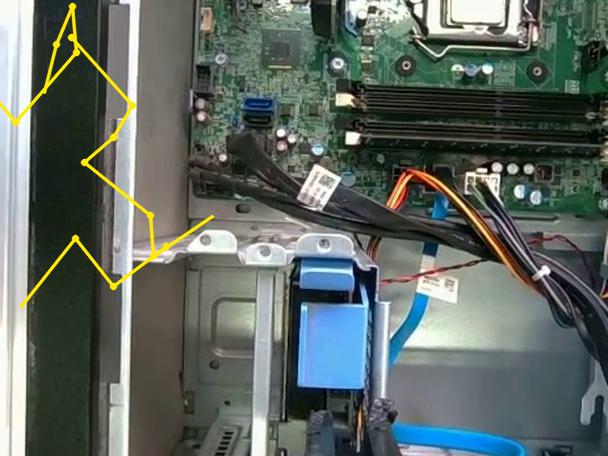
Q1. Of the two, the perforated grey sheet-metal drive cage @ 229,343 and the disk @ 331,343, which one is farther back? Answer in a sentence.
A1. I'd go with the perforated grey sheet-metal drive cage.

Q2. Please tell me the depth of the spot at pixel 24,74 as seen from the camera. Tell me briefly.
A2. 31.8 cm or so.

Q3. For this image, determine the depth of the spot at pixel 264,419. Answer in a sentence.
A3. It's 16.4 cm away.

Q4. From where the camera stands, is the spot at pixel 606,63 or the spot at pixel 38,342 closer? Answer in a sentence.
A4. The spot at pixel 38,342 is closest.

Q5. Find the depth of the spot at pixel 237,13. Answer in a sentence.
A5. The spot at pixel 237,13 sits about 29.3 cm away.

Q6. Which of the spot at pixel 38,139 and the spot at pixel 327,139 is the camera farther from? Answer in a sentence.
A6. The spot at pixel 327,139 is the more distant one.

